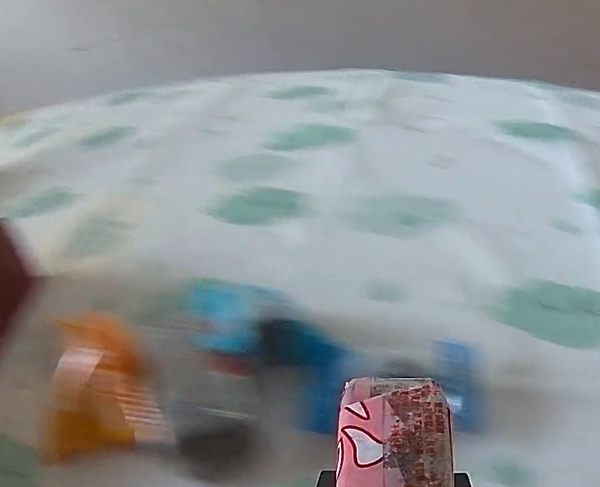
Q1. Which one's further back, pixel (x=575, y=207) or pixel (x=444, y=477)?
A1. pixel (x=575, y=207)

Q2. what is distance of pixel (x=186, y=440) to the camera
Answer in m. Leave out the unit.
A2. 0.157

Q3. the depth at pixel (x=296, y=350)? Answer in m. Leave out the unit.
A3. 0.201

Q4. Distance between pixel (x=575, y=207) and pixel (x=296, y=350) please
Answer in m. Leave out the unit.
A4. 0.199

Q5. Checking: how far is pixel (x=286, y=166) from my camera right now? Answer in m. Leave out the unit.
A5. 0.354

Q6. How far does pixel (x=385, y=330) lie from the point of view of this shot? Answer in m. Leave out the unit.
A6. 0.215

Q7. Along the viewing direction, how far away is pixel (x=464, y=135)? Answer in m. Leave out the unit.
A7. 0.367

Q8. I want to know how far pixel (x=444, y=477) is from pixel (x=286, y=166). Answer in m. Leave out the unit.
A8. 0.287

